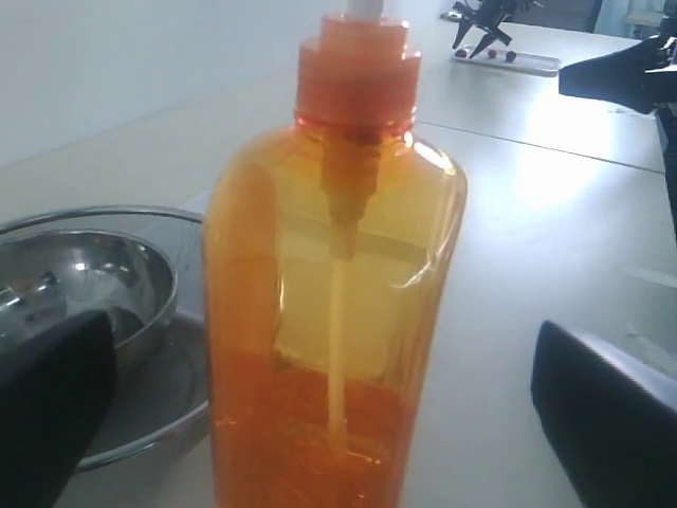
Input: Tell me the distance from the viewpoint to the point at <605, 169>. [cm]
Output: 70.2 cm.
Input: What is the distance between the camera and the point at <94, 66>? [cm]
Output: 63.1 cm.
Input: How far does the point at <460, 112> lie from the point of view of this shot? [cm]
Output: 88.7 cm.
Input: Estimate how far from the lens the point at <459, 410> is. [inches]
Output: 13.1 in.
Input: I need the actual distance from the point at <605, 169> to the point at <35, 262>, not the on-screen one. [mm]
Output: 671 mm.
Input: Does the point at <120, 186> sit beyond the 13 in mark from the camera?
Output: Yes.
